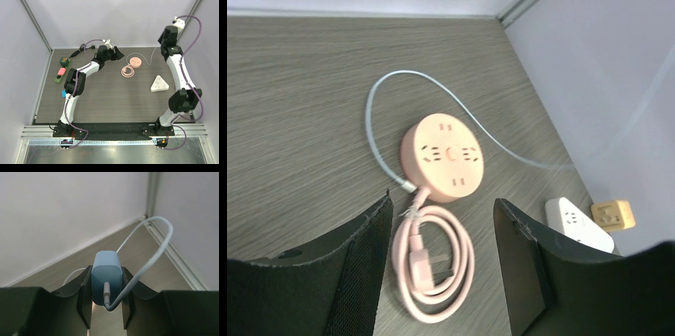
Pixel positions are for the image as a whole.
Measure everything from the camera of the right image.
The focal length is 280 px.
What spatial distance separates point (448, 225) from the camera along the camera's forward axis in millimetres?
305

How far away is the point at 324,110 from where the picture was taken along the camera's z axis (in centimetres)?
26.2

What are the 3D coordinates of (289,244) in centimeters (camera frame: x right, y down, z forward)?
(-12.5, 5.8, 21.0)

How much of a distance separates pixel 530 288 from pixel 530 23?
61.4cm

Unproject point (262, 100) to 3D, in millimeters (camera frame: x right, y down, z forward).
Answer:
(-160, -59, 229)

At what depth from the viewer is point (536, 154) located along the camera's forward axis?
1.604 feet

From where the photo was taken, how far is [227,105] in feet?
0.69

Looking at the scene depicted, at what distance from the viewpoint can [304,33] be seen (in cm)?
27.3

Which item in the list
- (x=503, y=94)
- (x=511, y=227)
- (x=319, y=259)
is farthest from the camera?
(x=503, y=94)

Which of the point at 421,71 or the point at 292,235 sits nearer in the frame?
the point at 292,235

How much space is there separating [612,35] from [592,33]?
36 millimetres

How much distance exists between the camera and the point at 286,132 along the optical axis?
0.766 feet

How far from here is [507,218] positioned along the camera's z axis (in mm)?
115

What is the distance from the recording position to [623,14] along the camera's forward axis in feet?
1.56

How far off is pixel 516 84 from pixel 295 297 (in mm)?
527

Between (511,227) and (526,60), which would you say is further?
(526,60)

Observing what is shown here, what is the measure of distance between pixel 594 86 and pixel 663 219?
31.0cm
